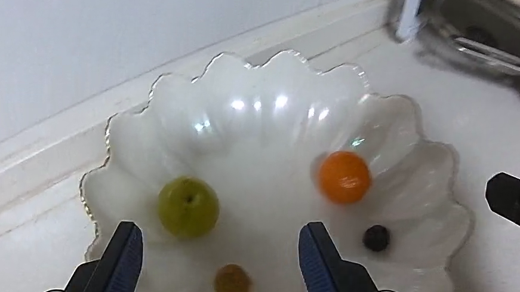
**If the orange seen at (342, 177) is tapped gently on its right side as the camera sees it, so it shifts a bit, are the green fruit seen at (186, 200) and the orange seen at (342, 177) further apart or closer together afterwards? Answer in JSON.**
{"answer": "closer together"}

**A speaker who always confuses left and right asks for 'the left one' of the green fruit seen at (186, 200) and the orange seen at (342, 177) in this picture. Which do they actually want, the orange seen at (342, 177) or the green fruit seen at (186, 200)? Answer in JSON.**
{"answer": "the orange"}

